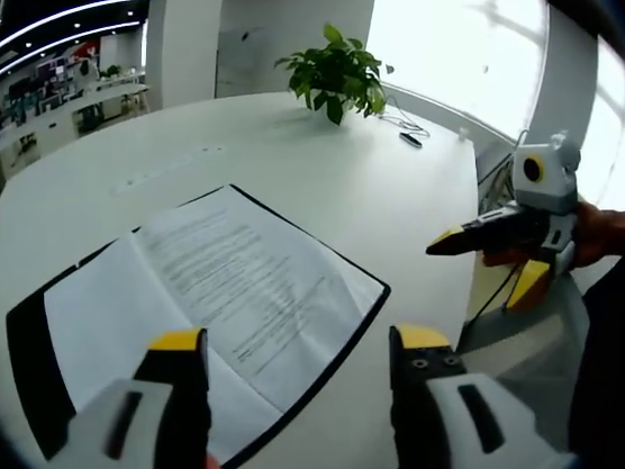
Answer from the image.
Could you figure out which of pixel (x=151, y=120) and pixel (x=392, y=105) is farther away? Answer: pixel (x=392, y=105)
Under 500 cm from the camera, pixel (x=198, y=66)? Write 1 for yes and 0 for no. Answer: 1
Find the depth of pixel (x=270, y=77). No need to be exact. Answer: approx. 248 cm
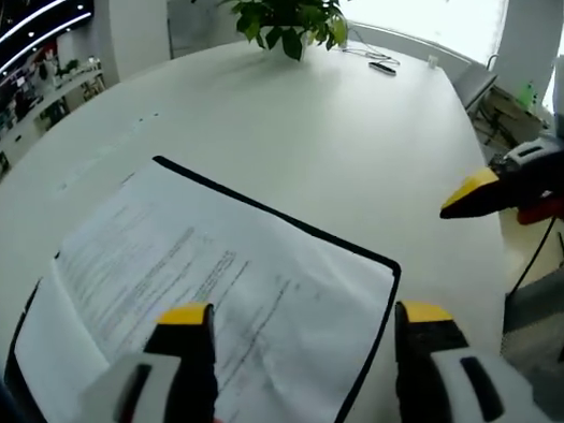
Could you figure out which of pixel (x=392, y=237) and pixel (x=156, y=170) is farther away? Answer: pixel (x=156, y=170)
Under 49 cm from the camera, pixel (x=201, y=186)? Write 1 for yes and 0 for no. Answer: 1
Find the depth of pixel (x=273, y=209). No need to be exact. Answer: approx. 21 cm
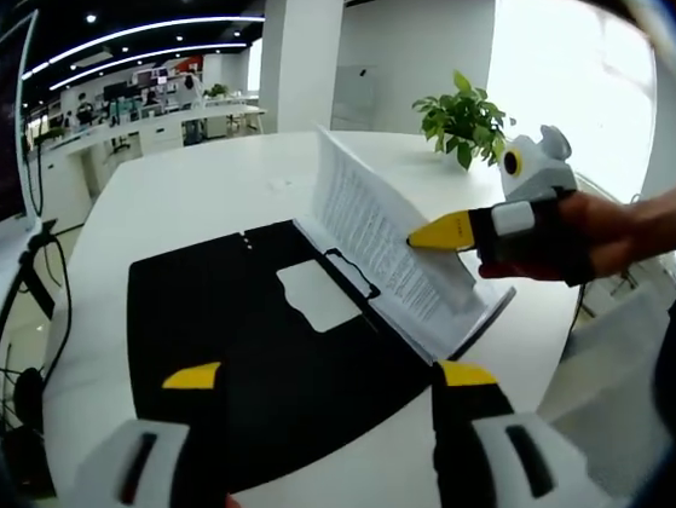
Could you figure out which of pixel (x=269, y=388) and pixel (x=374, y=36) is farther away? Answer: pixel (x=374, y=36)
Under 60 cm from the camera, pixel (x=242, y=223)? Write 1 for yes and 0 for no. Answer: 1
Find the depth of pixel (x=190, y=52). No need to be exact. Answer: approx. 453 cm
